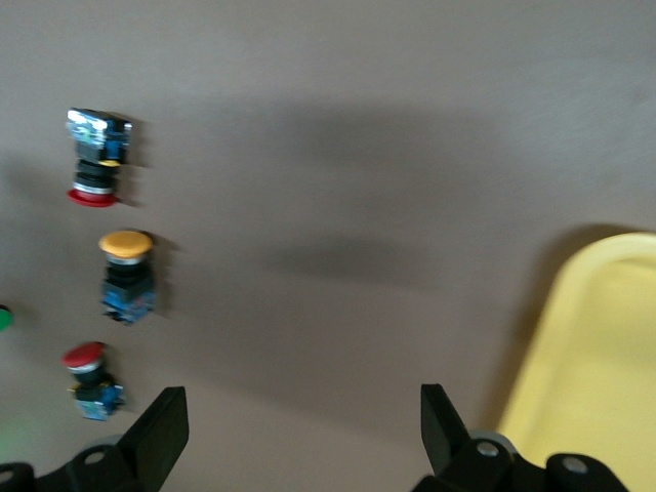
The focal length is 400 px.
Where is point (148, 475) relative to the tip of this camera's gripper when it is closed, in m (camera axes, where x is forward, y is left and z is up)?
(-0.047, 0.043, -0.008)

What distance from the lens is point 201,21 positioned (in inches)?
11.40

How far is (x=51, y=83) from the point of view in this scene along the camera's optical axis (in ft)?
1.15

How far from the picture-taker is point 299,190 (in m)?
0.30

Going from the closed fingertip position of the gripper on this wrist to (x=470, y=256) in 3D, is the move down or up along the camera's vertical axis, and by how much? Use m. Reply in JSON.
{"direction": "up", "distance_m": 0.053}

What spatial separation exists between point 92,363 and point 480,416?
14.90 inches

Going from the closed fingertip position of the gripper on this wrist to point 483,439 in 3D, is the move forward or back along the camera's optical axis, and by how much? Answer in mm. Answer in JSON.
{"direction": "back", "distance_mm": 56}

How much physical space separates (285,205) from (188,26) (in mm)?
152

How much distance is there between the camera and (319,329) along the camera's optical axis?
1.081 feet

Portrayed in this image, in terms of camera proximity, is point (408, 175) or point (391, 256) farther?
point (391, 256)

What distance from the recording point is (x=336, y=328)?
32.3cm

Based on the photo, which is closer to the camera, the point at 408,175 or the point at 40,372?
the point at 408,175

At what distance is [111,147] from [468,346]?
1.065ft

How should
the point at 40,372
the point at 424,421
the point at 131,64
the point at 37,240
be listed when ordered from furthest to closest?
the point at 40,372, the point at 37,240, the point at 131,64, the point at 424,421

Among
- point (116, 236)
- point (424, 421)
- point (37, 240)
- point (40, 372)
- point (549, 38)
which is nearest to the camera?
point (424, 421)

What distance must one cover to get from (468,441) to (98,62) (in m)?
0.38

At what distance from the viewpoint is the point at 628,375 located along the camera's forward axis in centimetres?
26.0

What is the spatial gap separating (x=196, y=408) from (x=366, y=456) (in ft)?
0.59

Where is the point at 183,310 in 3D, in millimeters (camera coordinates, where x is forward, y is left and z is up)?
(374, 138, -59)

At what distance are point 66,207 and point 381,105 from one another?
325 mm

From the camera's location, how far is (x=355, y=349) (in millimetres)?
323

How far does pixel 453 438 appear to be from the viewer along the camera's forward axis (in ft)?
0.37

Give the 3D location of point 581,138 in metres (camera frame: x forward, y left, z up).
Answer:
(0.232, -0.148, 0.064)

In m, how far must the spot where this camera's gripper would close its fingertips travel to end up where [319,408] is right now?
0.21

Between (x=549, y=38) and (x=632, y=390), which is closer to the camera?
(x=549, y=38)

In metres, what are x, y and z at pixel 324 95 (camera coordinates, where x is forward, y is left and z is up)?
(0.276, 0.004, 0.106)

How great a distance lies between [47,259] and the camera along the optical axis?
0.42 m
